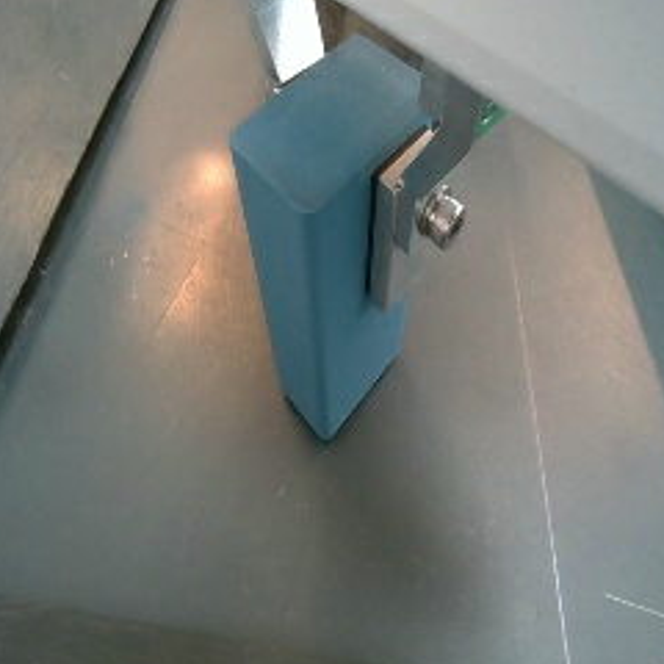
I need to know which of point 402,596 and point 347,84 is farther from the camera. Tell me briefly.
Point 402,596, I'd say.
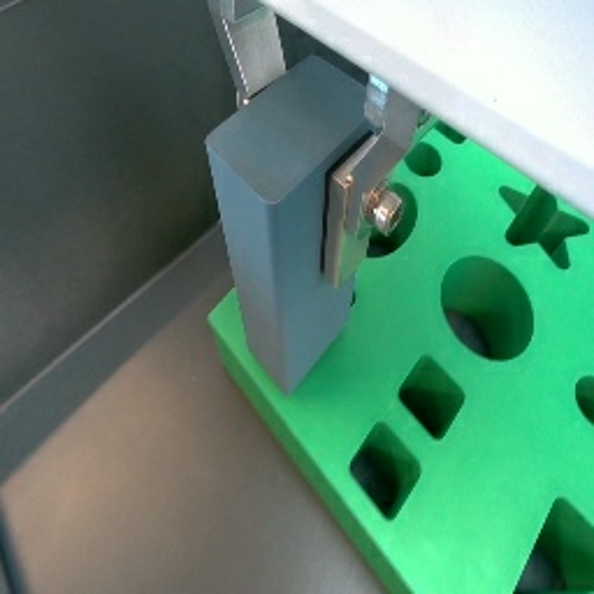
I need to know which of point 66,476 and point 226,103 is farther from the camera. Tell me briefly.
Point 226,103, I'd say.
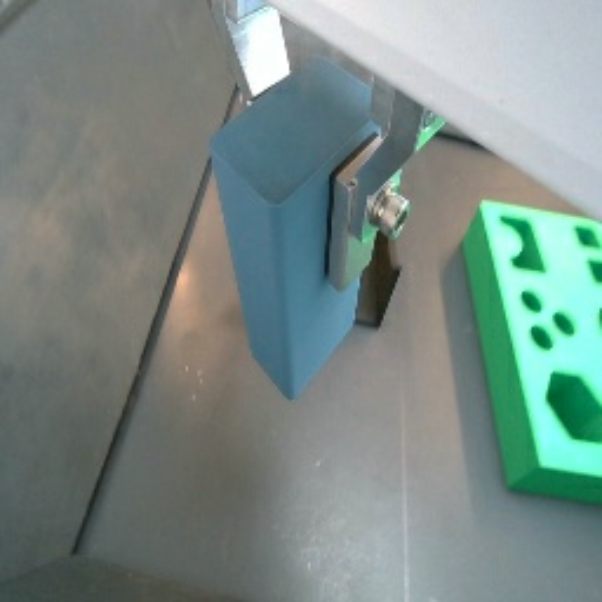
I need to know which of point 88,248 and point 379,182 is farther from the camera. Tell me briefly.
Point 88,248, I'd say.
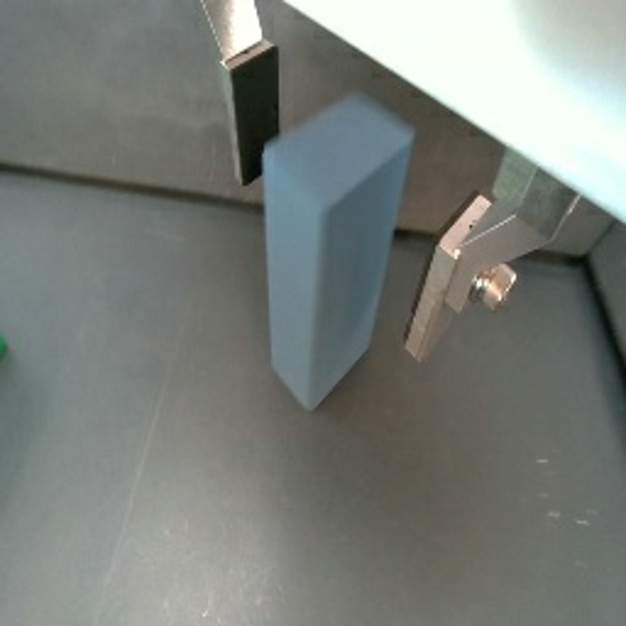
I need to know which of point 404,387 and point 123,37 is farther from the camera. Tell me briefly.
Point 123,37, I'd say.
